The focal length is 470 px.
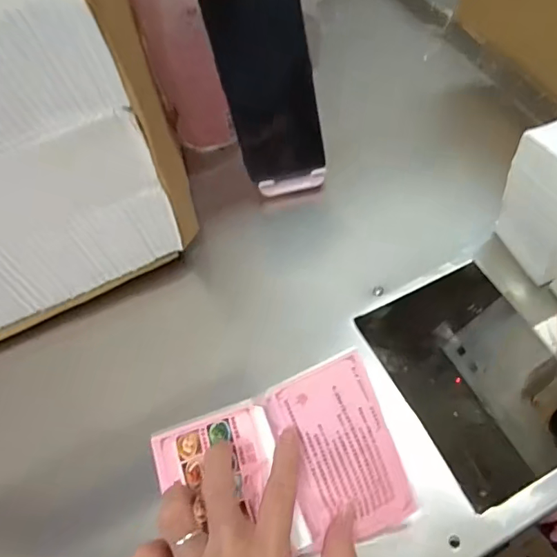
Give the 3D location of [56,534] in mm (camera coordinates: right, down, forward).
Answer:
(-287, 342, 663)

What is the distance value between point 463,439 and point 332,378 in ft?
0.504

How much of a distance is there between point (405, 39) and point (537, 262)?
1.235 feet

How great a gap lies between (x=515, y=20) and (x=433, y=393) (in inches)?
15.47

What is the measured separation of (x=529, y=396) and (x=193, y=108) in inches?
17.49

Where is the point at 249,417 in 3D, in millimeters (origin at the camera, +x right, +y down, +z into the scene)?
(-19, 101, 345)

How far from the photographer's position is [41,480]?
636 mm

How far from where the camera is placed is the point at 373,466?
0.306m

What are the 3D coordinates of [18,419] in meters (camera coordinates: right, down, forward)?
(-0.293, 0.166, 0.593)

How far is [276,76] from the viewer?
0.416 metres

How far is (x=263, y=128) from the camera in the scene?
1.448 ft

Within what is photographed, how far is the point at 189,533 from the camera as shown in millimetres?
270

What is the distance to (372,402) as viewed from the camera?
0.324m

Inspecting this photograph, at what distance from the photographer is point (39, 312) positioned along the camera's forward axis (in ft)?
1.376

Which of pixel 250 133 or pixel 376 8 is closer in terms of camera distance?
pixel 250 133

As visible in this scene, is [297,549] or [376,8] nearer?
[297,549]

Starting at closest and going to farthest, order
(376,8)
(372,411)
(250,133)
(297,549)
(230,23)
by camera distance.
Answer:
1. (297,549)
2. (372,411)
3. (230,23)
4. (250,133)
5. (376,8)

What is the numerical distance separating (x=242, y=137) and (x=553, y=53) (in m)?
0.320

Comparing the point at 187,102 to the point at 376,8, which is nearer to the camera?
the point at 187,102

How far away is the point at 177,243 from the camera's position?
42.8 cm

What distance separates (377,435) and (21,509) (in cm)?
51.9

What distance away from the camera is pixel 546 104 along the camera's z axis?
466 mm

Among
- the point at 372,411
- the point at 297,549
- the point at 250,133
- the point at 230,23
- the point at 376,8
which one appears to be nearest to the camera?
the point at 297,549
